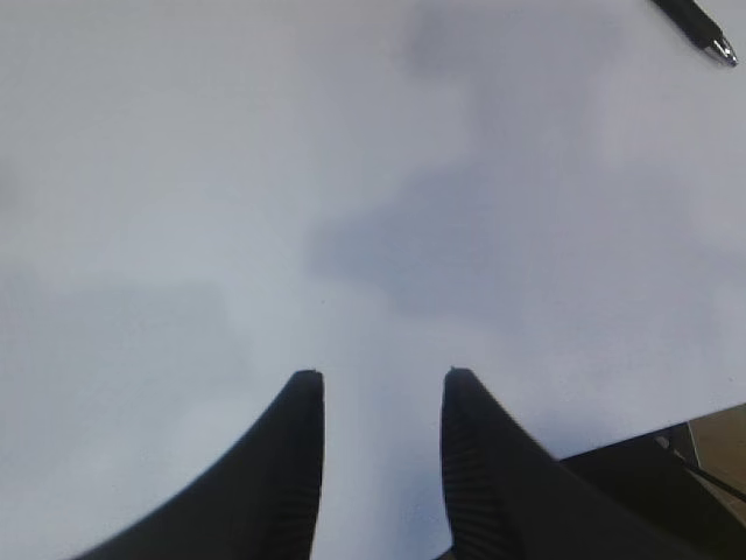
In the image from the wrist camera, what shift lines the gripper up on the black pen? -> right: 0.15 m; up: 0.08 m
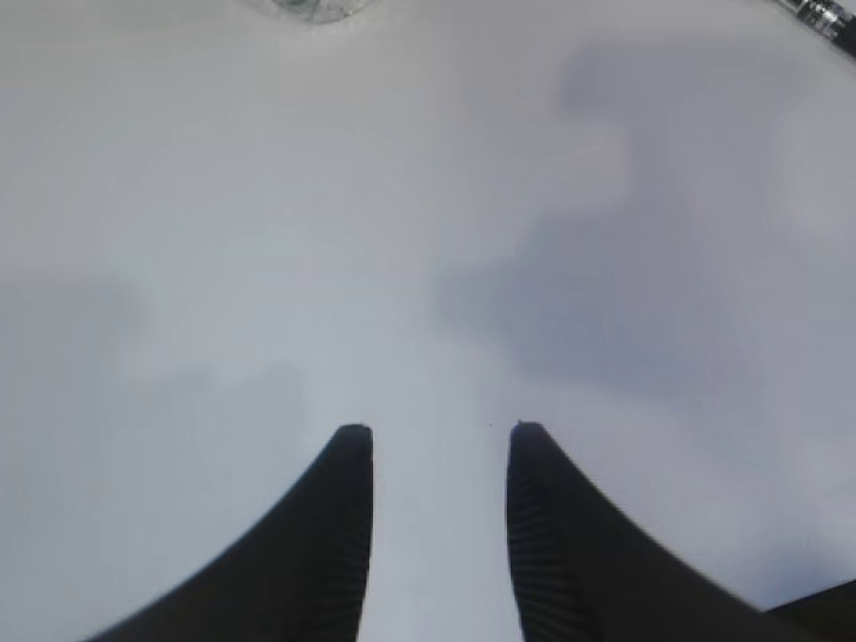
In the image from the wrist camera, what shift lines the gripper up on the black pen? -> right: 0.16 m; up: 0.08 m
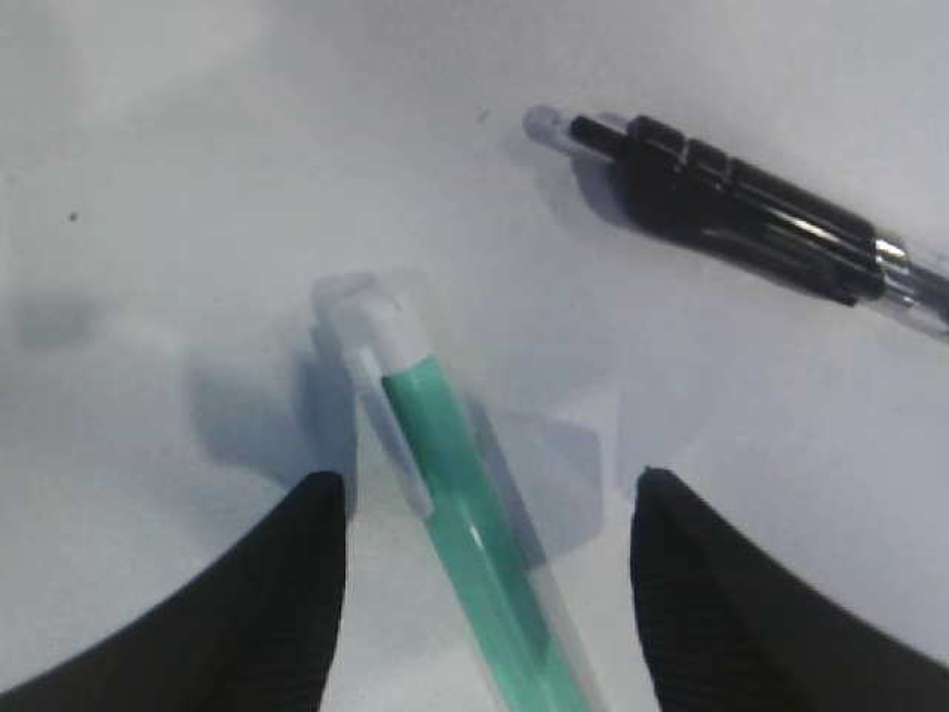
In the image from the wrist camera, what shift lines the gripper up on the black pen seen at (x=697, y=196)? -> right: 0.03 m; up: 0.05 m
